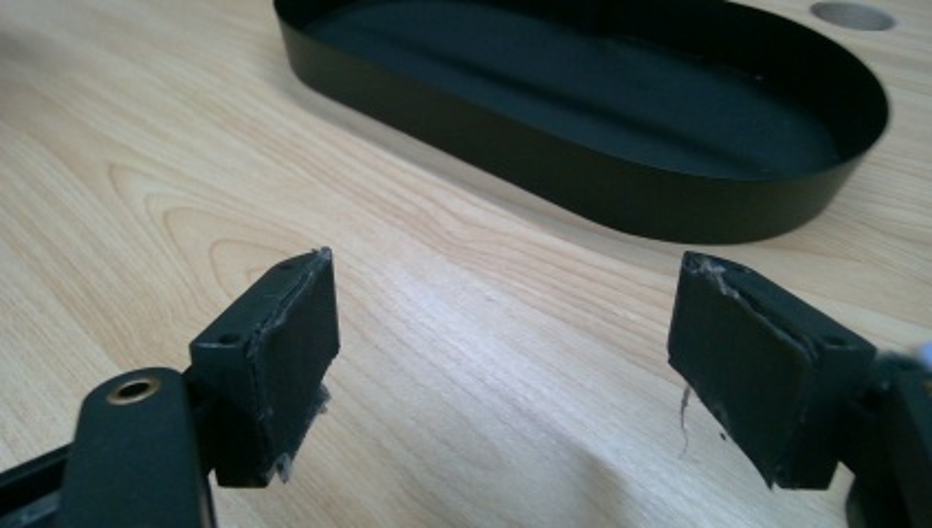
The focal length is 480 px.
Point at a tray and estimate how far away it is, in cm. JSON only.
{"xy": [660, 207], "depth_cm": 16.2}
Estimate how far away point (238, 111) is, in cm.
23.0
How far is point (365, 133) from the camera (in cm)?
21.7
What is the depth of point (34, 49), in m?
0.275
